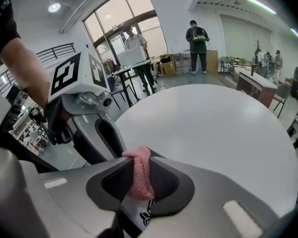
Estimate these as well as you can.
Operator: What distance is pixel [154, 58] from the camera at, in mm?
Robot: around 2927 mm
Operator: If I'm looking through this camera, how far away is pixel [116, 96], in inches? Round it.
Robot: around 102 in
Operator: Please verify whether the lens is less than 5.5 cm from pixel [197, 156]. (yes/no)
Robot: no
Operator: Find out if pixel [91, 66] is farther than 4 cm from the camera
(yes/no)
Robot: yes
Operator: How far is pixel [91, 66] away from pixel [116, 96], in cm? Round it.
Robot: around 281 cm
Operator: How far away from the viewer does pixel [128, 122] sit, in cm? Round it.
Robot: around 22 cm
